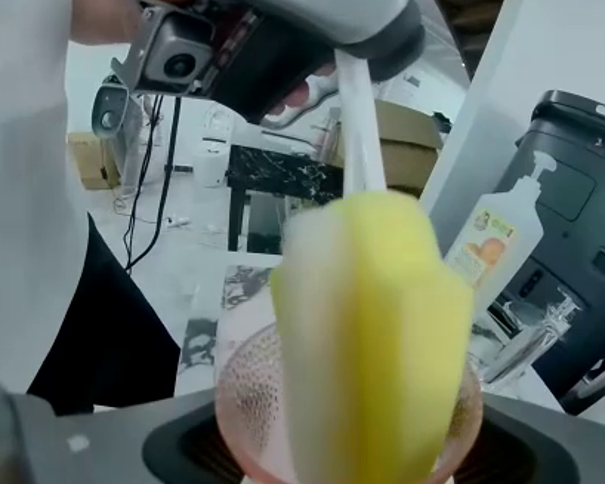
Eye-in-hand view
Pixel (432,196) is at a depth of 76.0 centimeters.
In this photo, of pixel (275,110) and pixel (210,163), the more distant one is pixel (210,163).
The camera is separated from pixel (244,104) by 12.3 centimeters.
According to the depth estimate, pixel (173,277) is 140.6 centimeters from the camera.
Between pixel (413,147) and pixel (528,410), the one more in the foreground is pixel (528,410).
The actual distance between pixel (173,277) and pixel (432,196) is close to 152.7 centimeters.
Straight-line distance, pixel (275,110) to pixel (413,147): 117.5 centimeters.
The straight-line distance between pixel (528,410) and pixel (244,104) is 19.5 centimeters.
